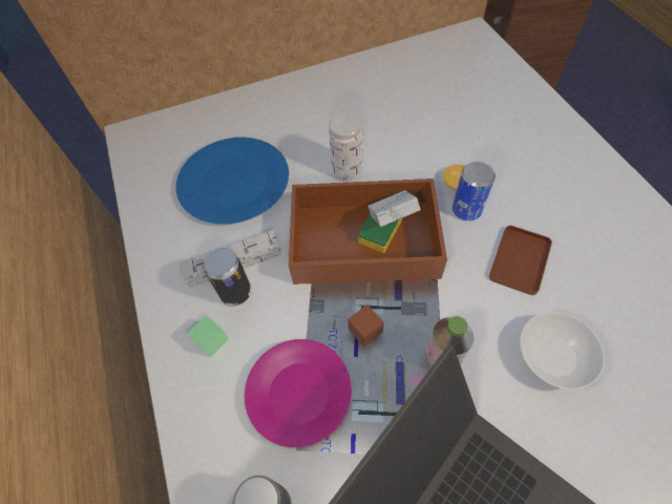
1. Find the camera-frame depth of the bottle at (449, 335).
That's 72.7 cm.
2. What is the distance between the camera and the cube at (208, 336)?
The cube at (208, 336) sits about 83.3 cm away.
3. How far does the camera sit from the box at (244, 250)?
That's 93.9 cm.
